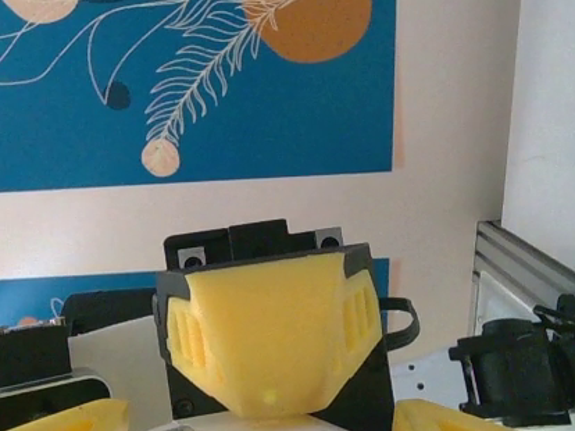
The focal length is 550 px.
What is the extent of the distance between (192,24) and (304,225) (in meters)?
0.297

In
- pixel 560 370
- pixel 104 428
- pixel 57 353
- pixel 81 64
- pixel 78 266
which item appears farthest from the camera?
pixel 78 266

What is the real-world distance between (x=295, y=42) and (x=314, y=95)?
0.227 feet

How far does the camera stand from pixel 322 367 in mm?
93

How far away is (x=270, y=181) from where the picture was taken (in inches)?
28.72

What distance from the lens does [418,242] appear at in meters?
0.776

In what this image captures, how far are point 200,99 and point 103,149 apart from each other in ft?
0.468

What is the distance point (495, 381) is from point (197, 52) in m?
0.494

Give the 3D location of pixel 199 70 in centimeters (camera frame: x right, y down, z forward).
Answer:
(-11.1, -18.1, 68.3)

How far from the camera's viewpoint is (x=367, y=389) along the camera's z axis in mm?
173

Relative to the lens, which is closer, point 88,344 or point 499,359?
point 88,344

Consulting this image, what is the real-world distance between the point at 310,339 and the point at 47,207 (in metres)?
0.702

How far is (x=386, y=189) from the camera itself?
0.748 metres

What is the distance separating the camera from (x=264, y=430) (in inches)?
3.30

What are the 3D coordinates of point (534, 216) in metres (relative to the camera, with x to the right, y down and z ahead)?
(0.281, 0.001, 0.637)

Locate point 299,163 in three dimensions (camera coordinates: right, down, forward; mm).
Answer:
(15, -68, 726)

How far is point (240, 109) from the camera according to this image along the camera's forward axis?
70.0 centimetres

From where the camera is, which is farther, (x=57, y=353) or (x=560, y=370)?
(x=560, y=370)

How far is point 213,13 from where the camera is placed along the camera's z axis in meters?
0.666

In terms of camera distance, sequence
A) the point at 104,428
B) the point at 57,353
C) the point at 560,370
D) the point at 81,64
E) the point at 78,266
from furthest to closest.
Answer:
the point at 78,266, the point at 81,64, the point at 560,370, the point at 57,353, the point at 104,428

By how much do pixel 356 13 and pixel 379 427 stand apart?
603 mm

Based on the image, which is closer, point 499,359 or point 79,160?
point 499,359

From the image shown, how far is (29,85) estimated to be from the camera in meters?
0.671
